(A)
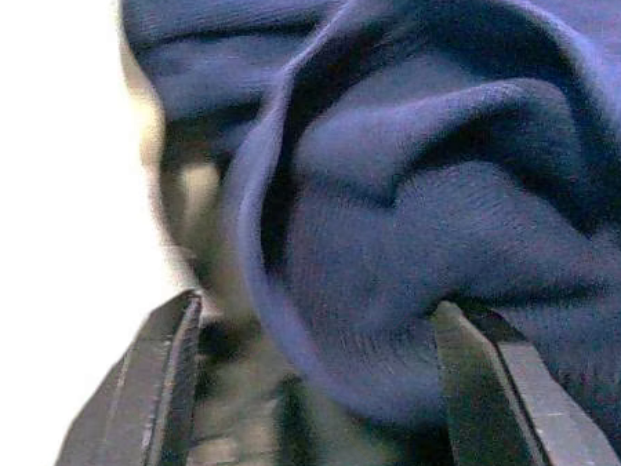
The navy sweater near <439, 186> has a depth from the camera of 10.4 cm.
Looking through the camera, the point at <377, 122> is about 10.6 cm away.
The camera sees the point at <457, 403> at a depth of 9.3 cm.
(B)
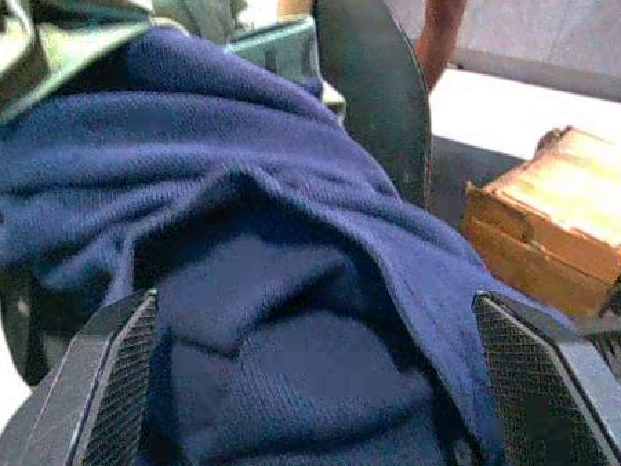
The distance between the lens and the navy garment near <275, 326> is 13.0 cm.
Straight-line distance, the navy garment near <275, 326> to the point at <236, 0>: 14.4 cm.
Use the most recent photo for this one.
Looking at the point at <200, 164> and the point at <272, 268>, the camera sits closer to the point at <272, 268>.
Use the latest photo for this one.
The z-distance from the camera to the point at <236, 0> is 21.7 cm.
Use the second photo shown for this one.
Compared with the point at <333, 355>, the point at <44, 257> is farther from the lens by 2.8 cm.
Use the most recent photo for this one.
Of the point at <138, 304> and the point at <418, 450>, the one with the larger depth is the point at <418, 450>.
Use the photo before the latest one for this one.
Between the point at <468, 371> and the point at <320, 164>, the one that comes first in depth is the point at <468, 371>.
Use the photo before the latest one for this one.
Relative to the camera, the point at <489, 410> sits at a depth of 8.2 cm.
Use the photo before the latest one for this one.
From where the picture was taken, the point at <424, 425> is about 10.8 cm away.
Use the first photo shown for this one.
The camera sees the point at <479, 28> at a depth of 10.6 cm.
